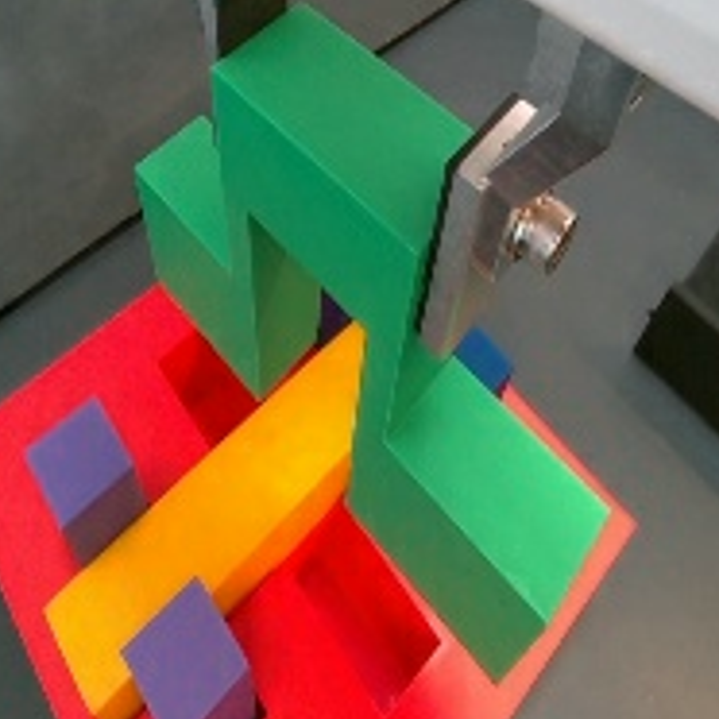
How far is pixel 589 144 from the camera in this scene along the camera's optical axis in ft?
0.320

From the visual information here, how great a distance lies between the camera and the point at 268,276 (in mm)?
185

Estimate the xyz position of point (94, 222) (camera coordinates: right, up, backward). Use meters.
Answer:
(-0.177, 0.069, -0.388)

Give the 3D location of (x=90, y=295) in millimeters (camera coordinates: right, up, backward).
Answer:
(-175, 31, -379)

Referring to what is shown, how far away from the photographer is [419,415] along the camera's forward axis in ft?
0.569

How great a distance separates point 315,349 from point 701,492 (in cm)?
23.0

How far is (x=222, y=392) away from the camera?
0.345m

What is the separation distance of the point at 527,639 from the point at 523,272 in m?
0.289

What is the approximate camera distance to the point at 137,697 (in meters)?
0.226

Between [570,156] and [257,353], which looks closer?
[570,156]

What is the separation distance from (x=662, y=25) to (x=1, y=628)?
32.9 centimetres

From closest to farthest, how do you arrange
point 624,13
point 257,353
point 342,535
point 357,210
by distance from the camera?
point 624,13
point 357,210
point 257,353
point 342,535

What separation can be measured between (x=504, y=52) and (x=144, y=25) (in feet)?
1.011

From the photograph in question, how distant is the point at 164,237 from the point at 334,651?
0.460 feet

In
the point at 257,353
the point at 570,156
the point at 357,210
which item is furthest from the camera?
the point at 257,353

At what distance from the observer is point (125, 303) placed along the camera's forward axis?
37.9cm

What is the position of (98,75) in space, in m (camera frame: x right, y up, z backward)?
(-0.173, 0.142, -0.381)

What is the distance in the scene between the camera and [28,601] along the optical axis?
24.0cm

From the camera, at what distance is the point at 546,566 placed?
0.158 m

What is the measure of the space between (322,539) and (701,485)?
22.2 cm

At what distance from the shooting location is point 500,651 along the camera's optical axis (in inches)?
6.93

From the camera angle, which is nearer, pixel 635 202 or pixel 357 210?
pixel 357 210

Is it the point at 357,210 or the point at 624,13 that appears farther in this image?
the point at 357,210
